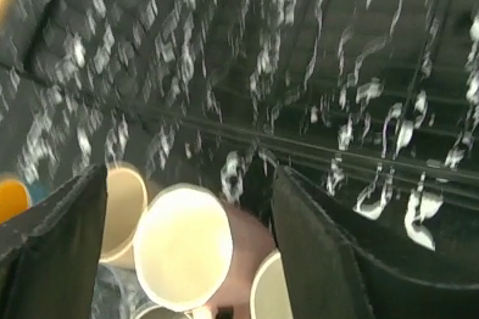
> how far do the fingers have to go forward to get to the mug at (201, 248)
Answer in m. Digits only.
0.064
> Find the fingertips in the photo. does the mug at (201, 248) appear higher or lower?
lower
